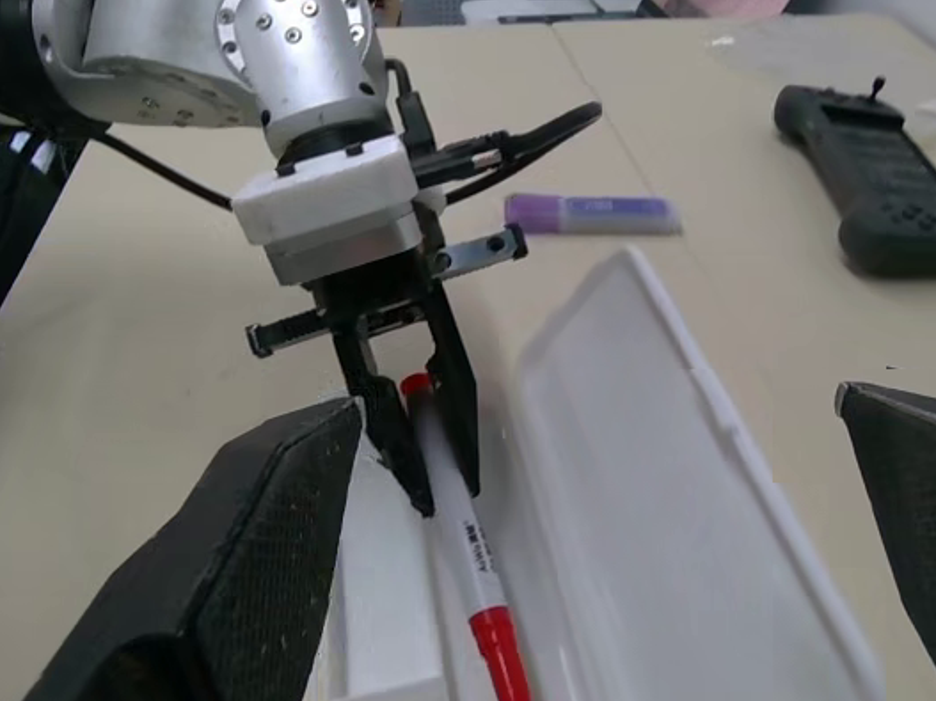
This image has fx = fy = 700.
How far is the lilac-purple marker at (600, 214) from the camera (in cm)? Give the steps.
Physical span: about 11.1 cm
Opposite edges: (505, 213), (677, 215)
Span in the image = sqrt((677 - 505)^2 + (215 - 213)^2) = 172 px
Depth = focal length * physical span / span in the image = 700 * 11.1 / 172 = 45.2 cm
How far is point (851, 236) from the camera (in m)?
0.425
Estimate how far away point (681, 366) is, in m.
0.240
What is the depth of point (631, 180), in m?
0.504
